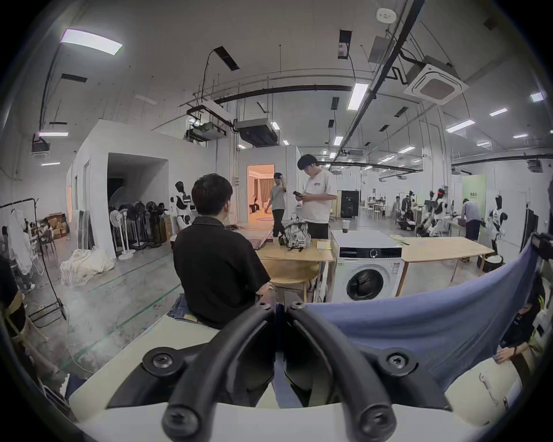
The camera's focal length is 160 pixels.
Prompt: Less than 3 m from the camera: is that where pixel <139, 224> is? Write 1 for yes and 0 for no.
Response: 0

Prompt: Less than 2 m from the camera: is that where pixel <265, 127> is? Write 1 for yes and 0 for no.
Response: 0

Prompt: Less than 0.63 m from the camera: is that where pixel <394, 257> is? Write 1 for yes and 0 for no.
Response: 0

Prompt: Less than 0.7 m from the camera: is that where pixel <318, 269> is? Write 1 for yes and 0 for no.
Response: 0

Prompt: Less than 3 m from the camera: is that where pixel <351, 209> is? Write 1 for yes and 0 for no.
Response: 0

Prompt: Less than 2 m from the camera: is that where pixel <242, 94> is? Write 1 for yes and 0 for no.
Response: 0

